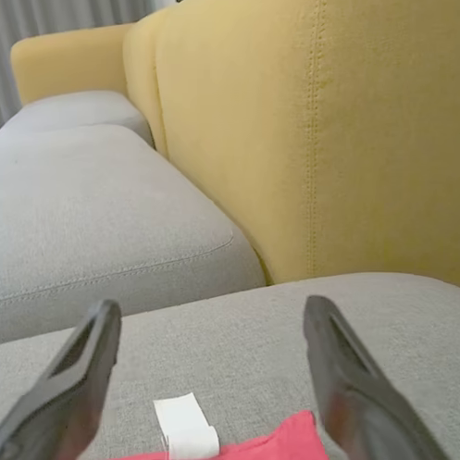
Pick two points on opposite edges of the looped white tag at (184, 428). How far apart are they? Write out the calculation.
True size ≈ 2.5 cm
Endpoints: (163, 434), (207, 422)
Apparent size = √((207 − 163)² + (434 − 422)²) = 46 px
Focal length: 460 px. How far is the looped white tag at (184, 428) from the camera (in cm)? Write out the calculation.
Depth = focal length × true size / apparent size = 460 × 2.5 / 46 = 25.0 cm
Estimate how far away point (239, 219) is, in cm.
70.4
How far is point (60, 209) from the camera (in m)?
0.655
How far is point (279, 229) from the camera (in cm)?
57.0
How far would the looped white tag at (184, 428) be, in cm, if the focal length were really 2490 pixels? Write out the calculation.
Depth = focal length × true size / apparent size = 2490 × 2.5 / 46 = 135.3 cm
